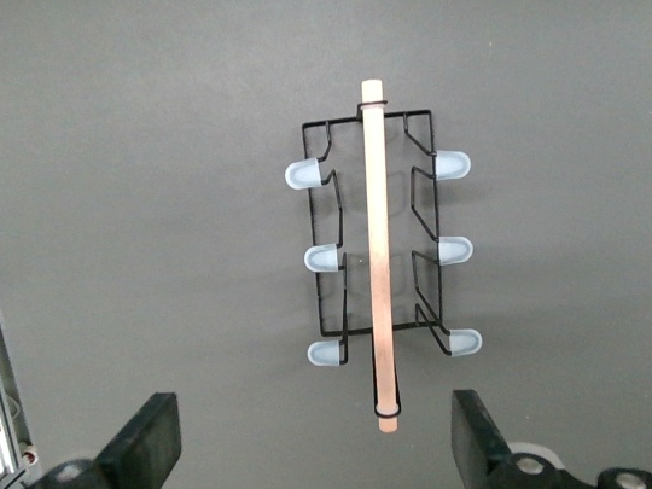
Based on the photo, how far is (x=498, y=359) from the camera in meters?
0.51

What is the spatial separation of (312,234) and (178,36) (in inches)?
9.33

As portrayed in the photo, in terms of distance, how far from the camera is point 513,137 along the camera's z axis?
0.47 metres

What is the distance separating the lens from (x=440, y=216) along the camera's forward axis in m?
0.48

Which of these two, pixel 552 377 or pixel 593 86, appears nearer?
pixel 593 86

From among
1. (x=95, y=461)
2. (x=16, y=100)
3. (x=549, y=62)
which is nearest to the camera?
(x=95, y=461)

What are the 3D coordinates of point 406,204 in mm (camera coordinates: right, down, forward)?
(84, -41, 483)

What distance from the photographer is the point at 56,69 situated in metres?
0.48

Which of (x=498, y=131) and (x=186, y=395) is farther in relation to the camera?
(x=186, y=395)

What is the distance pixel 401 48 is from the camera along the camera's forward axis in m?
0.46

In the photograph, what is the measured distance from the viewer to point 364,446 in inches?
20.81

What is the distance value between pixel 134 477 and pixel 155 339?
1.387 feet

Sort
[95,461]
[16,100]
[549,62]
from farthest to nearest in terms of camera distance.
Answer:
[16,100] > [549,62] > [95,461]

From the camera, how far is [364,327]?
0.51m

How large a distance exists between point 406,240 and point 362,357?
0.451 ft

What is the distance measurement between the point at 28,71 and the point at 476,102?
45.1 centimetres

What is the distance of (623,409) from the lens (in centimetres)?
50.7

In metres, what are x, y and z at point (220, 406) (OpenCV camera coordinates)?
(-0.118, 0.182, 0.529)

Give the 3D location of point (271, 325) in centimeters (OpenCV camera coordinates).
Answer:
(-5.9, 8.8, 51.1)

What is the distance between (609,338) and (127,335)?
0.53m

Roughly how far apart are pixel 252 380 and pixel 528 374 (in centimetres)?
30.5

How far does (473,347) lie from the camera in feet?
1.16

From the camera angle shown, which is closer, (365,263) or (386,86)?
(386,86)
